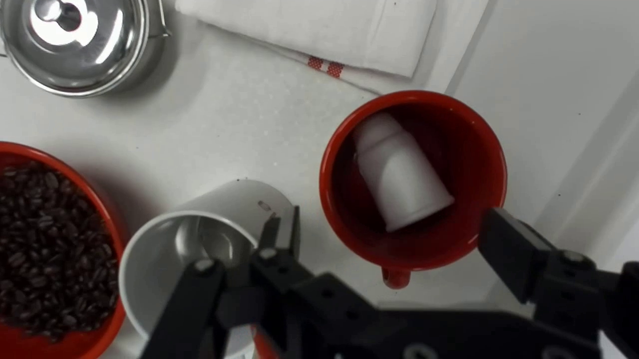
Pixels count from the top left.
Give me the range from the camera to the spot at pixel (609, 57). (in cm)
24.1cm.
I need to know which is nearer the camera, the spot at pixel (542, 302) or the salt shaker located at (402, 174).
The spot at pixel (542, 302).
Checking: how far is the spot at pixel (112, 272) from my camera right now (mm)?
262mm.
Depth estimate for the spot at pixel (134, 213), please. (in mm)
284mm.
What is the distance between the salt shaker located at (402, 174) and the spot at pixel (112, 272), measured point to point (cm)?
21.4cm.
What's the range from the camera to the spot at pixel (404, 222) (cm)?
20.9cm.
